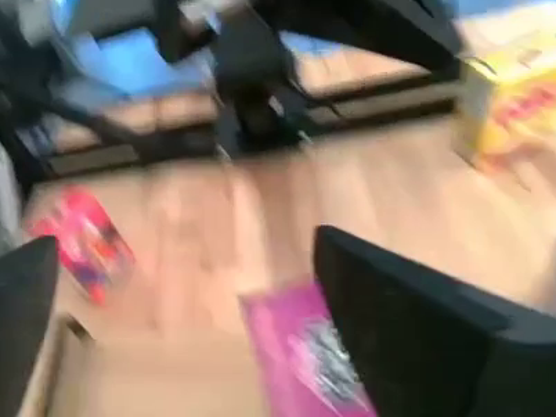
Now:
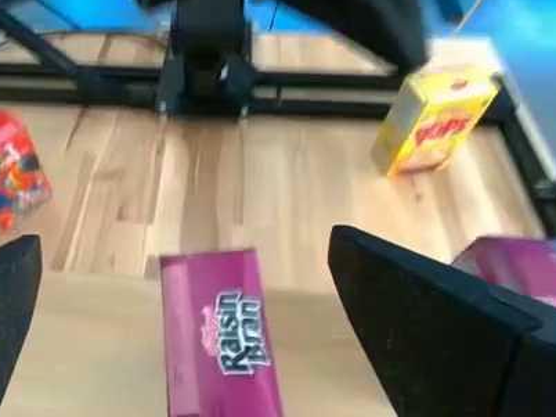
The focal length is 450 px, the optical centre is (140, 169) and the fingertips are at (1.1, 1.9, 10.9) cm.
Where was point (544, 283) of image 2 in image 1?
out of view
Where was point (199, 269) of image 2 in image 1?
[281, 304]
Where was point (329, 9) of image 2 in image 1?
[348, 29]
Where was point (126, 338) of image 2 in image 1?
[231, 391]
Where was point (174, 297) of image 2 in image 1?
[262, 337]
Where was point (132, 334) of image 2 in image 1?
[235, 385]
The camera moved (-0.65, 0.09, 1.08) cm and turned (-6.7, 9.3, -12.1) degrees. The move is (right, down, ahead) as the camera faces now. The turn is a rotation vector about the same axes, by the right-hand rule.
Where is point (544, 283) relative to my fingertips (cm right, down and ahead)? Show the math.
Same point in image 1: out of view, so can't triangulate
Depth by eye ≈ 16.0 cm
Right of the camera = (x - centre x) · depth / focal length = (544 - 140) · 16.0 / 450 = 14.4 cm
Down from the camera = (y - centre y) · depth / focal length = (283 - 169) · 16.0 / 450 = 4.1 cm
From the fingertips = (right, down, depth) - fingertips = (14.4, 4.1, 16.0) - (1.1, 1.9, 10.9) = (13.3, 2.2, 5.1) cm
Between the fingers? no
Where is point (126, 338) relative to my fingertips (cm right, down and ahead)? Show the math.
Same point in image 1: (231, 391)
Lens distortion: small, but the point shifts too little to triangulate reliably
Depth by eye ≈ 29.0 cm
Right of the camera = (x - centre x) · depth / focal length = (126 - 140) · 29.0 / 450 = -0.9 cm
Down from the camera = (y - centre y) · depth / focal length = (338 - 169) · 29.0 / 450 = 10.9 cm
From the fingertips = (right, down, depth) - fingertips = (-0.9, 10.9, 29.0) - (1.1, 1.9, 10.9) = (-2.0, 9.0, 18.1) cm
Between the fingers? no
